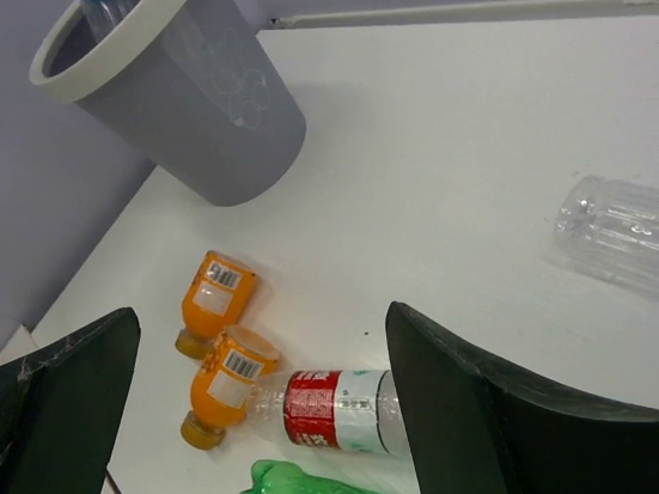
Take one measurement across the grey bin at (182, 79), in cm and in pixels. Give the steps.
Actual size: about 19.5 cm
Opposite edges: (137, 147), (234, 3)
Size in the image = sqrt((234 - 137)^2 + (147 - 3)^2) = 174 px
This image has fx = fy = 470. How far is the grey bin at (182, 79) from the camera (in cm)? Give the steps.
Distance from the camera = focal length * actual size / size in the image = 470 * 19.5 / 174 = 52.7 cm
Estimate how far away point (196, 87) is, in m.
0.503
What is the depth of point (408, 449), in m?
0.343
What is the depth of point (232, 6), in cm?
51.5
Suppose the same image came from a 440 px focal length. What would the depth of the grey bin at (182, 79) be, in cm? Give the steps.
Distance from the camera = focal length * actual size / size in the image = 440 * 19.5 / 174 = 49.3 cm
